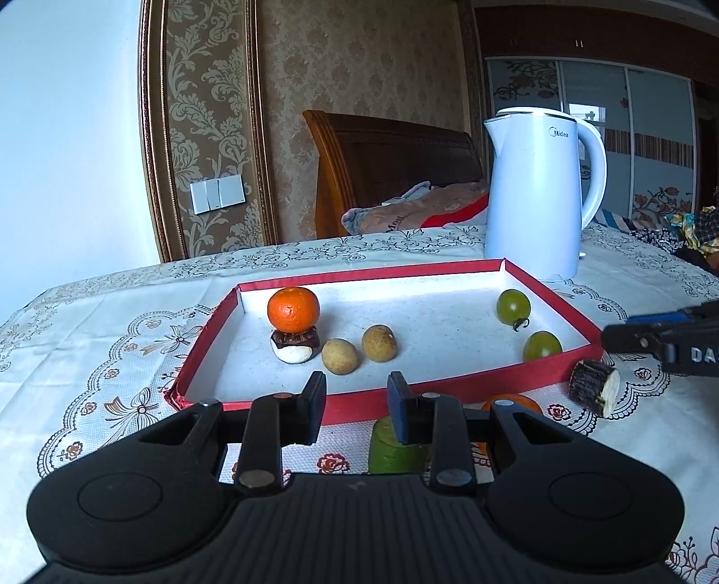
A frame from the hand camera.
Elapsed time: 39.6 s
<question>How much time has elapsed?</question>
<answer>39.6 s</answer>
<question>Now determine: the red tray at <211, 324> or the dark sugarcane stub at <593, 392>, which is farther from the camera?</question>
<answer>The more distant is the red tray.</answer>
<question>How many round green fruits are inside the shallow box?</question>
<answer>There are two round green fruits in the box.</answer>
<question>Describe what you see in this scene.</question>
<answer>A black gripper faces a table covered with a patterned white cloth, where a shallow white box with red sides holds an orange resting on a dark stub, two tan round fruits and two green ones. A pale electric kettle stands behind the box, and more produce lies in front of it. In the background are a wooden headboard, patterned wall panels and a wardrobe.</answer>
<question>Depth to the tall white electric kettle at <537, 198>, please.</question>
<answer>Maybe 38.2 cm.</answer>
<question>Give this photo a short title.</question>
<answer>Gripper facing a box of fruit</answer>
